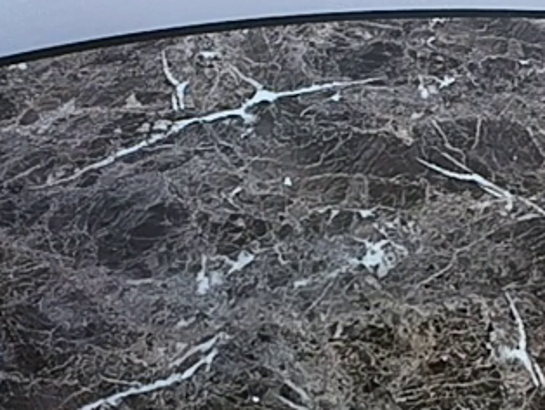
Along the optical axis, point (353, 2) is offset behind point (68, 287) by 18 cm.
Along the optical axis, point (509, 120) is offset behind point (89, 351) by 13 cm.
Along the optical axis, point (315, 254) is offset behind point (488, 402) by 5 cm.
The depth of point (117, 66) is 48 cm.
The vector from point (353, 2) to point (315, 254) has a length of 28 cm.
